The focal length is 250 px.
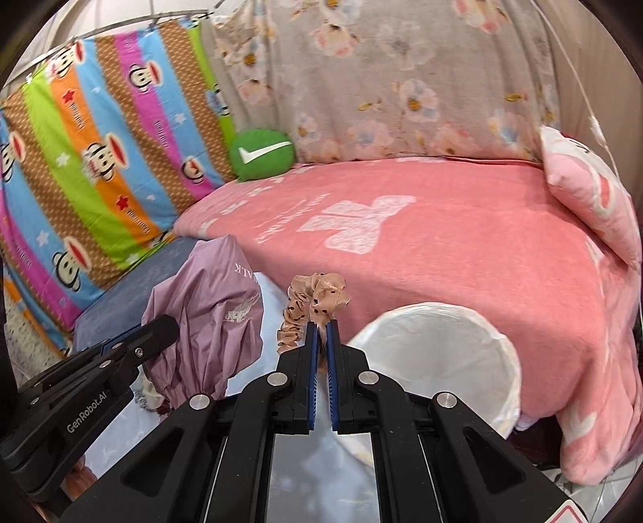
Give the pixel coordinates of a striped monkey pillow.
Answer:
(100, 161)

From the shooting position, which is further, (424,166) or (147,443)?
(424,166)

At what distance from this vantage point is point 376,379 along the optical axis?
78 millimetres

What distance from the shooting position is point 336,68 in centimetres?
74.8

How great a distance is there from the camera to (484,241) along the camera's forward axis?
1.276ft

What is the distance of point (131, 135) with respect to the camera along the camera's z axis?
27.31 inches

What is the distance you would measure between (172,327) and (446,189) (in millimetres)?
668

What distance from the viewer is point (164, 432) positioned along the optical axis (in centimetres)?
4.9

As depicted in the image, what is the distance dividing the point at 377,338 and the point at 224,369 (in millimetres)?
258

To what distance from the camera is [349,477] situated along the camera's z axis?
7.75 inches

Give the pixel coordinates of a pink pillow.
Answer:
(590, 197)

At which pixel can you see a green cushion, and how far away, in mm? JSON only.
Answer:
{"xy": [261, 155], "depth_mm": 1156}

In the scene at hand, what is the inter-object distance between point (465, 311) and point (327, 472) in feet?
0.913

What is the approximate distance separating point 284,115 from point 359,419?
1324 mm

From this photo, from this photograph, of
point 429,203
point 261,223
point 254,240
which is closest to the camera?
point 429,203

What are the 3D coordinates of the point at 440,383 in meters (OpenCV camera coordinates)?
(0.226, 0.217, 0.406)

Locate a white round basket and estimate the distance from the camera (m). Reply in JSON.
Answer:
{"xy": [438, 354], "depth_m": 0.383}

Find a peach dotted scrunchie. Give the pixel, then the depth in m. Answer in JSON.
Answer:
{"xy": [311, 305], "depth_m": 0.133}

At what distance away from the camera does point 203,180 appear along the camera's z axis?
108.5cm

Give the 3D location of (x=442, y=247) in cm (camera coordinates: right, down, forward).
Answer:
(21.6, -4.1, 41.2)

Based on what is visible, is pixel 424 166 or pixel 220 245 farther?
pixel 424 166

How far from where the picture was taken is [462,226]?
0.444 meters

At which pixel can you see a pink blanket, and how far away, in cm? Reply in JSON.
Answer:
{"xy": [442, 241], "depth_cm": 42.5}
